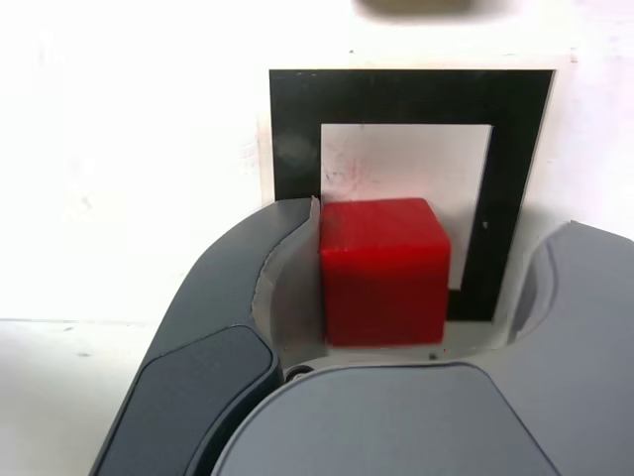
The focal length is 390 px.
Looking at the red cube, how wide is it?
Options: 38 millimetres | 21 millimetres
38 millimetres

